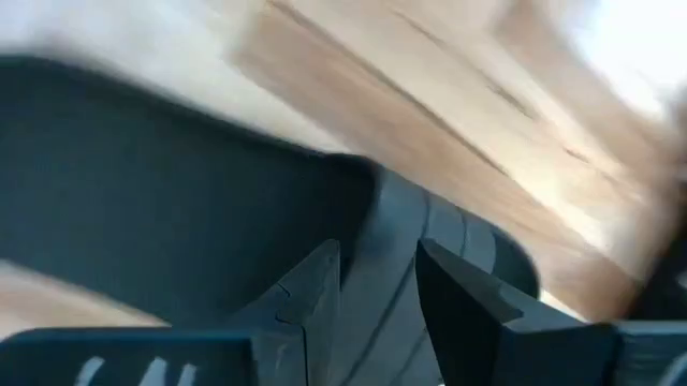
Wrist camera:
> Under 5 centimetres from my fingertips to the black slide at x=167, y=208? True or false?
False
